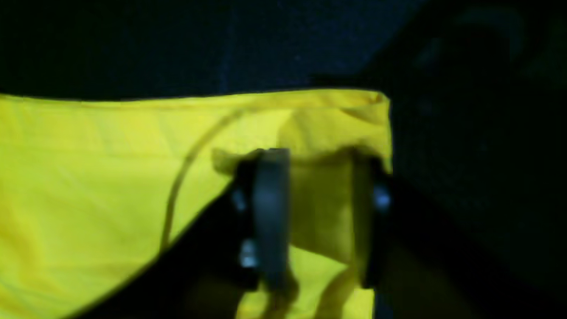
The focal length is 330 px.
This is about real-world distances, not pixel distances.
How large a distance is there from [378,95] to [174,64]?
0.248ft

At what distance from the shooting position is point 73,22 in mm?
140

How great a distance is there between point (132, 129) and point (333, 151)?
7.5 centimetres

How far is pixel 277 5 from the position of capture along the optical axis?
0.371 ft

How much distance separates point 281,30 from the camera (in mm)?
115

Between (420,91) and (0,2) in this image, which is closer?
(420,91)

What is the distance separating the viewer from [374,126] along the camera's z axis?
0.11m

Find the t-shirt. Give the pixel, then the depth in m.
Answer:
[78,191], 0.142 m

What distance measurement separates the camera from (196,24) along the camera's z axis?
0.407ft

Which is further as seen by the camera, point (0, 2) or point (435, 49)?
point (0, 2)

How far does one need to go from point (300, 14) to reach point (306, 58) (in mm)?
14

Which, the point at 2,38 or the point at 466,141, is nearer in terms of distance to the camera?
the point at 466,141

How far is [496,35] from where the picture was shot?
95mm

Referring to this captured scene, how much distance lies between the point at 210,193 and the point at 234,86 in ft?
0.13

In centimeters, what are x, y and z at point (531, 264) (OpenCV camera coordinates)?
(8.7, 3.7, 10.6)

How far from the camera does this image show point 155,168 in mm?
129

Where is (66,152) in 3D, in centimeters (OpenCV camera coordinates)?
(-8.4, -0.2, 13.9)

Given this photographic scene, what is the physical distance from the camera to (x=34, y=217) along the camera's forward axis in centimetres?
15.3
